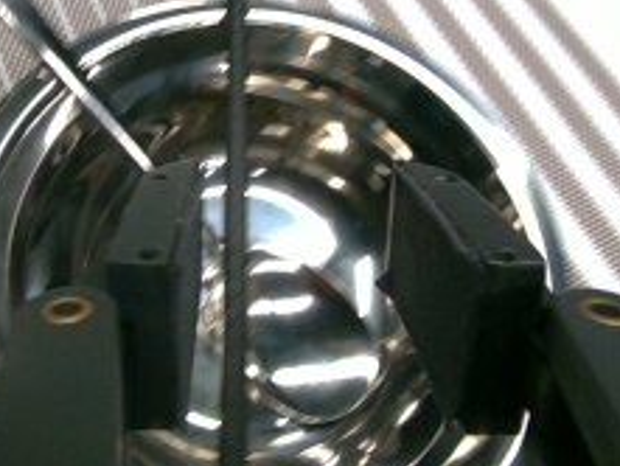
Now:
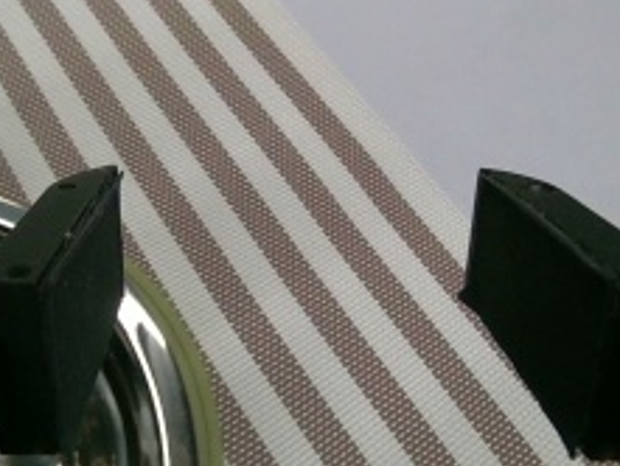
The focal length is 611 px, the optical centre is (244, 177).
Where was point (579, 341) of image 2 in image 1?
on the gripper
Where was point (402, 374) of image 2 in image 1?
out of view
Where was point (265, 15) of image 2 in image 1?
out of view
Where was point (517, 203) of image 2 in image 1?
on the gripper
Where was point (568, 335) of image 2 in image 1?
on the gripper
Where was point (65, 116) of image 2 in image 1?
out of view
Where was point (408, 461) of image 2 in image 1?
out of view
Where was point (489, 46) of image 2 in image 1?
out of view
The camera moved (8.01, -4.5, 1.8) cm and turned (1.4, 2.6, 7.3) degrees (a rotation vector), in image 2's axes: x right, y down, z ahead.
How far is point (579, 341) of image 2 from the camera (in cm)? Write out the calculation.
Match in image 1: it moves with the camera, so can't triangulate
Estimated depth ≈ 7.5 cm
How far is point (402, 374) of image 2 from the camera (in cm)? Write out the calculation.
Match in image 1: out of view, so can't triangulate
Estimated depth ≈ 19.1 cm
